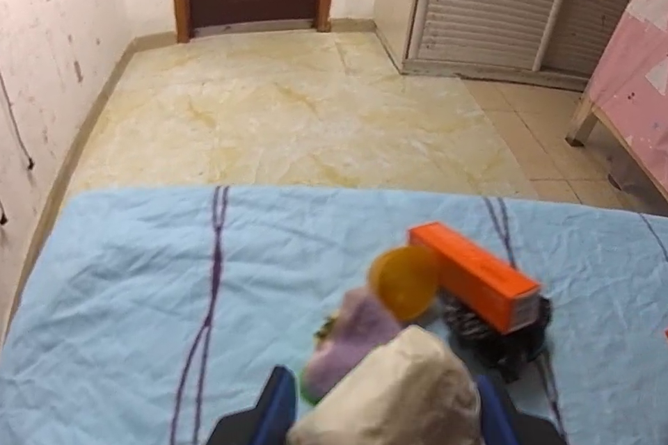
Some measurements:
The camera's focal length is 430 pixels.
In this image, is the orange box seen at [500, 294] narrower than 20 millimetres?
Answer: nope
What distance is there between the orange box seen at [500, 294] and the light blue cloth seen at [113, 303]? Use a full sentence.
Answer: From the orange box seen at [500, 294] to the light blue cloth seen at [113, 303] it is 229 millimetres.
